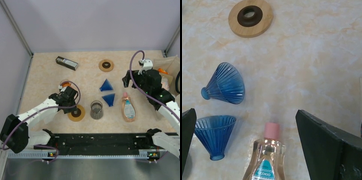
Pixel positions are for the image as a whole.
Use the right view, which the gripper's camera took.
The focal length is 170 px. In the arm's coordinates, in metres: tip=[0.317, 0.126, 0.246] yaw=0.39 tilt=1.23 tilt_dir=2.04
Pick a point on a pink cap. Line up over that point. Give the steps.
Pink cap: pixel (272, 131)
Going straight down, the gripper lands at: (267, 134)
Error right in the image ≈ 0.010 m
Error up in the image ≈ 0.007 m
Image right, in the arm's axes = (cos(yaw), sin(yaw)) = (cos(0.39), sin(0.39)) = (0.925, 0.380)
Image up, in the arm's axes = (-sin(yaw), cos(yaw)) = (-0.380, 0.925)
Move = error right × image right + error up × image up = 0.010 × (0.925, 0.380) + 0.007 × (-0.380, 0.925) = (0.007, 0.010) m
Goal = tip + move = (0.317, 0.126) + (0.007, 0.010) = (0.324, 0.136) m
Distance to move = √(0.007² + 0.010²) = 0.012 m
Lined up to begin with (within 0.02 m)? 0.012 < 0.02, so yes
